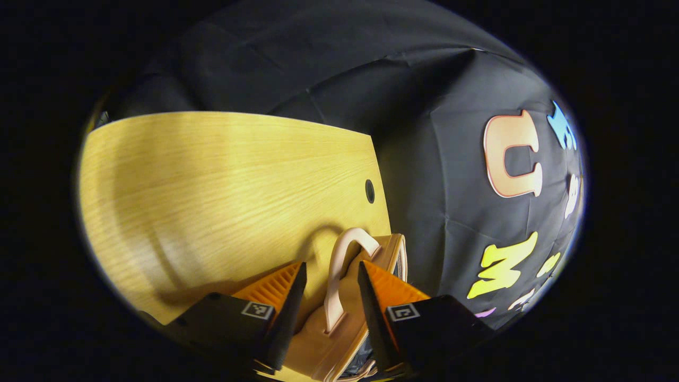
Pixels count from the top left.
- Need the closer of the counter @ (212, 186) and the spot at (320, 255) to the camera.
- That's the counter @ (212, 186).
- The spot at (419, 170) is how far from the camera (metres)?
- Approximately 0.398 m.
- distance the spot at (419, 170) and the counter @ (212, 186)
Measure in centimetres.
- The distance is about 43.1 cm.
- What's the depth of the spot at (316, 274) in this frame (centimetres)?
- 16.3 cm, roughly.
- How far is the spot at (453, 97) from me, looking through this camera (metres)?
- 0.287 m.
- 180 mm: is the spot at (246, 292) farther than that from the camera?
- No.
